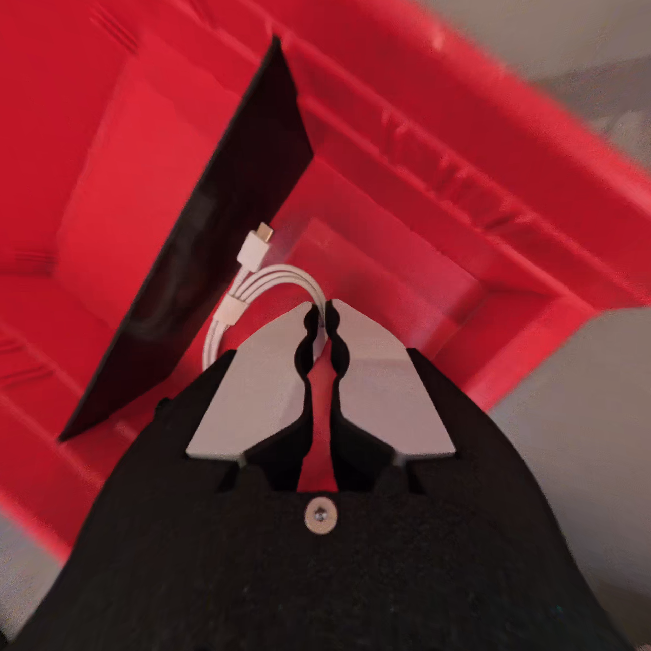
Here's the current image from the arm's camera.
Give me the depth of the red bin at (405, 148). About 3.7 in.
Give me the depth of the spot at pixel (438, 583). About 1.6 in.
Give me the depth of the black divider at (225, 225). About 5.2 in.
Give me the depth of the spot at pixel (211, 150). About 6.8 in.
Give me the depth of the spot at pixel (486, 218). About 3.9 in.
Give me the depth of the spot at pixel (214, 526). About 1.9 in.
